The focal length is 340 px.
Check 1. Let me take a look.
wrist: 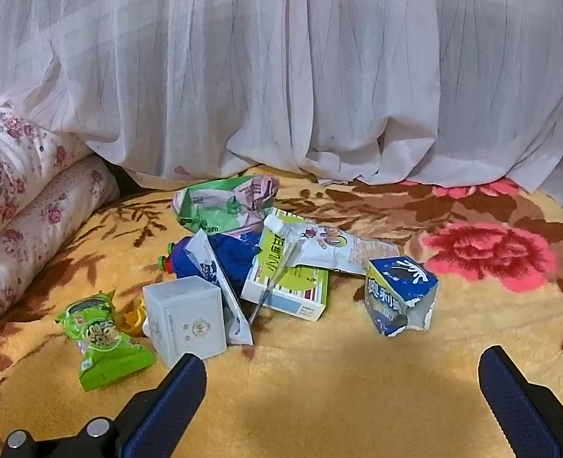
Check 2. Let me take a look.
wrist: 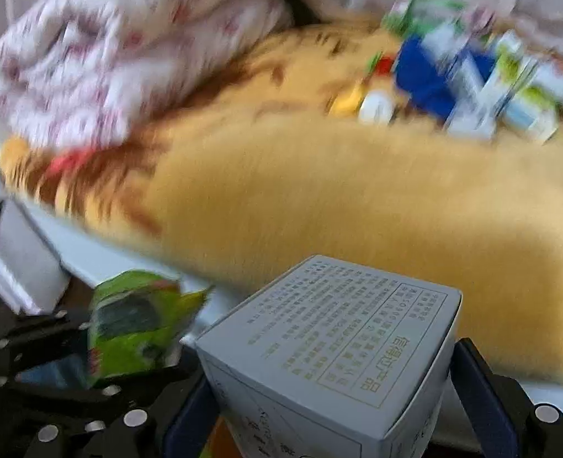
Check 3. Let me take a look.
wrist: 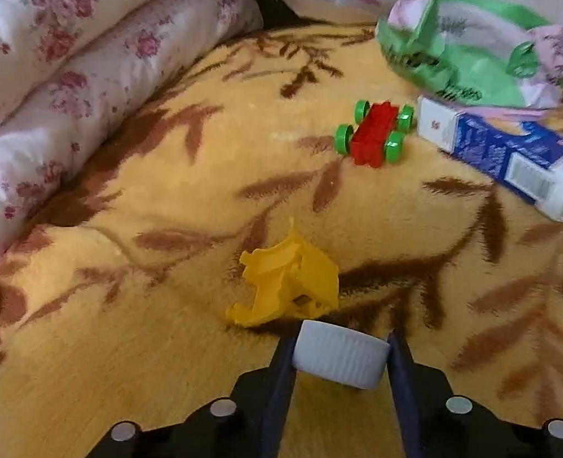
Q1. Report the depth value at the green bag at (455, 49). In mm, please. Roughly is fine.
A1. 155 mm

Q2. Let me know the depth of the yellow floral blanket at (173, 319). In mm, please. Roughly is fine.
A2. 154 mm

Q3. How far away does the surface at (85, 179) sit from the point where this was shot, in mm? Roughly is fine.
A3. 318 mm

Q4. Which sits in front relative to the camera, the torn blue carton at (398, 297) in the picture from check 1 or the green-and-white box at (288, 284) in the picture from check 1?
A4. the torn blue carton

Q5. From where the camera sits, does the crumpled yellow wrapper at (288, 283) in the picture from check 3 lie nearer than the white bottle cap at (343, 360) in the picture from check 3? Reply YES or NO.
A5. NO

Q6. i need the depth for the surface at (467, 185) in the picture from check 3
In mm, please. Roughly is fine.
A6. 177 mm

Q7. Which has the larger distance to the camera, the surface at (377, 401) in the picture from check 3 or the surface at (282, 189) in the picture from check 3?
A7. the surface at (282, 189) in the picture from check 3

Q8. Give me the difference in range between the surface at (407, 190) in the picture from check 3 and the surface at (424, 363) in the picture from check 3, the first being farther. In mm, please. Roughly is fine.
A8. 61 mm

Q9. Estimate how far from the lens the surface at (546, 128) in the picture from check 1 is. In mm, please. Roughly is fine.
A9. 501 mm

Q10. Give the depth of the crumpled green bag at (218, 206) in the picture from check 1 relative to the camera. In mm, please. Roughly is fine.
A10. 450 mm

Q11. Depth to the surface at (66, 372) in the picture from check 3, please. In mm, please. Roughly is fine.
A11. 139 mm

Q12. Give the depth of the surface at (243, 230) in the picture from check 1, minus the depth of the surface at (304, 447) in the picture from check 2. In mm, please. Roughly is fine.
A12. 382 mm

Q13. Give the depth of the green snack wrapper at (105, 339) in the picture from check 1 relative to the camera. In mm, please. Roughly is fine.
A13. 271 mm

